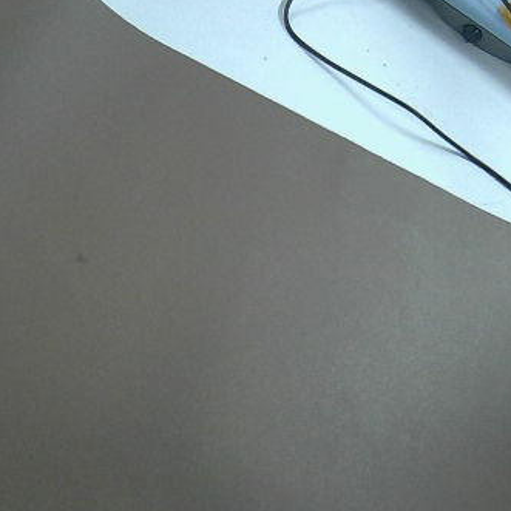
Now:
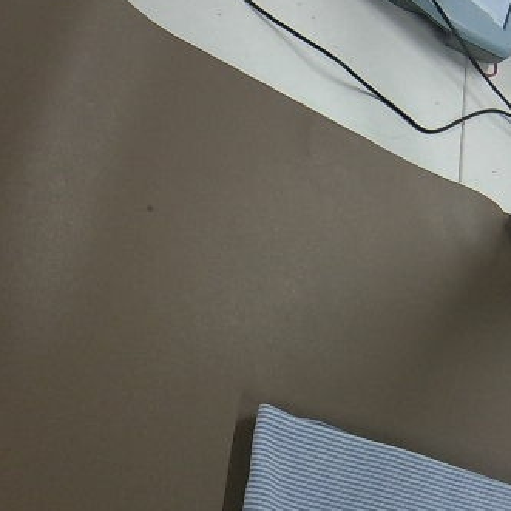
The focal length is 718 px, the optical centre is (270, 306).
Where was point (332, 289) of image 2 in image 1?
[365, 387]
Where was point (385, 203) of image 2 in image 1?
[455, 267]
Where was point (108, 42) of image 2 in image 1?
[66, 46]
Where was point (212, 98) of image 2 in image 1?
[206, 120]
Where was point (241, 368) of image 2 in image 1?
[199, 506]
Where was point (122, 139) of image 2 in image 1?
[62, 165]
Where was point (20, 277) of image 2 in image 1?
out of view
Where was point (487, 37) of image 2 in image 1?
out of view
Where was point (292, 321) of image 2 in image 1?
[294, 434]
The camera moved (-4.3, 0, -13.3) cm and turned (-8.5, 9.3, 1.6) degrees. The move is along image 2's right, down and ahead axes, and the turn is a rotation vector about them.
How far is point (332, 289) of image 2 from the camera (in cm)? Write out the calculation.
Match in image 1: (365, 387)
Lens distortion: small
Without the rotation = (365, 387) rotated by (8.5, -9.3, -1.6) degrees = (248, 279)
Disparity in x = 248 − 332 = -84 px
Pixels from centre = 248 − 270 = -22 px
Depth = (focal length × move right − pixels from centre × move ahead) ÷ disparity = (718 × (-4.3) − (-22) × (-13.3)) ÷ (-84) = (-3087.4 − 292.6) ÷ (-84) = -3380 ÷ (-84) = 40.2 cm
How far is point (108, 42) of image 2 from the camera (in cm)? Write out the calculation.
Match in image 1: (66, 46)
Lens distortion: small
Without the rotation = (66, 46) rotated by (8.5, -9.3, -1.6) degrees = (-98, -97)
Disparity in x = -98 − 108 = -206 px
Pixels from centre = -98 − 270 = -368 px
Depth = (focal length × move right − pixels from centre × move ahead) ÷ disparity = (718 × (-4.3) − (-368) × (-13.3)) ÷ (-206) = (-3087.4 − 4894.4) ÷ (-206) = -7981.8 ÷ (-206) = 38.7 cm
